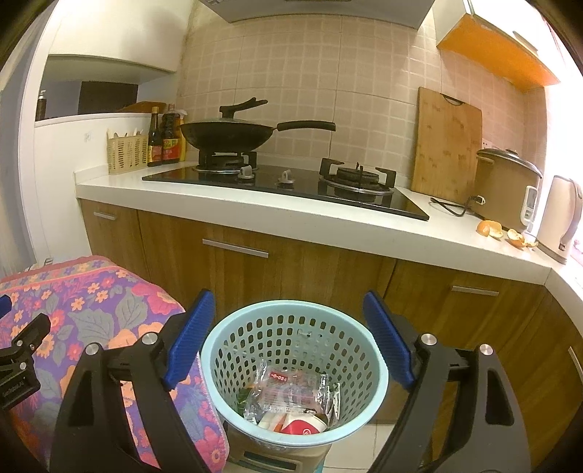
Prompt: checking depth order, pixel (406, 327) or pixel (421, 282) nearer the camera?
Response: pixel (406, 327)

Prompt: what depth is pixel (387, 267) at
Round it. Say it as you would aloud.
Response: thirty-seven centimetres

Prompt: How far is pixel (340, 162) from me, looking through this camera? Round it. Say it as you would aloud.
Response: sixty-two centimetres

